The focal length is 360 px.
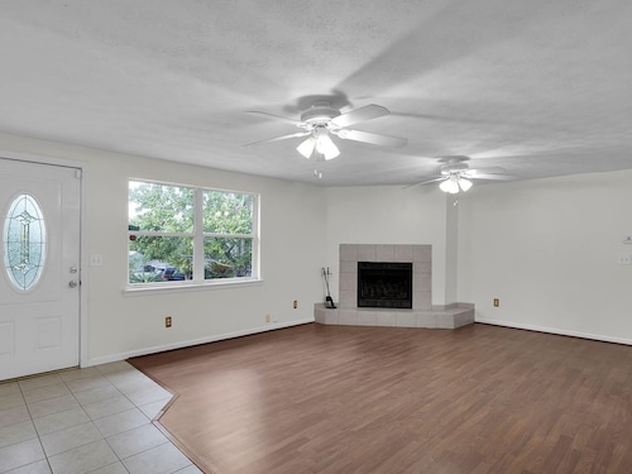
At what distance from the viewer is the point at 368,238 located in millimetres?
6088

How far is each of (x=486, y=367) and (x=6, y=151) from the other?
5114 mm

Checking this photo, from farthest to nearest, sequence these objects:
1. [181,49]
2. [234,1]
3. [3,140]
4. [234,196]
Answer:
[234,196] > [3,140] > [181,49] > [234,1]

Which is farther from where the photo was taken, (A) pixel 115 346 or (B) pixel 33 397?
(A) pixel 115 346

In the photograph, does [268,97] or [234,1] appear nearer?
[234,1]

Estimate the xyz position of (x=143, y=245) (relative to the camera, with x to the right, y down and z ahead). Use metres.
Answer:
(-2.03, 0.11, 4.07)

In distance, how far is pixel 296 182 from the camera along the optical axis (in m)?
5.68

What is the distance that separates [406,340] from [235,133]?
3.44 metres

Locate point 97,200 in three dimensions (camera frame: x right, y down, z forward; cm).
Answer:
(-231, -38, 365)

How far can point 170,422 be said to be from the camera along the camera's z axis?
2.49 metres

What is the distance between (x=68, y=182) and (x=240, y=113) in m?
2.09

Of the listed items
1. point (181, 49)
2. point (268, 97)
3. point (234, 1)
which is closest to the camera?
point (234, 1)

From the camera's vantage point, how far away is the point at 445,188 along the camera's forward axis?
4524 millimetres

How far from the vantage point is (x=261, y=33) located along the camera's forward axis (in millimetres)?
1681

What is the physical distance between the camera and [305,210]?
19.1 ft

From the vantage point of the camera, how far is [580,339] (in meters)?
5.14

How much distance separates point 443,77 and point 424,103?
0.38 metres

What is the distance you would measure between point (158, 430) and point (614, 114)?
13.1 feet

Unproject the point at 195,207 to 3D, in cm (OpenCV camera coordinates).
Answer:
(-156, -37, 453)

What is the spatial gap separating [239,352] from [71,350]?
5.72 ft

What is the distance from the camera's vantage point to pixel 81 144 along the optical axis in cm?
347

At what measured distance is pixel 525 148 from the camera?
12.5 feet

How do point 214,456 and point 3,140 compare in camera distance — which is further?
point 3,140
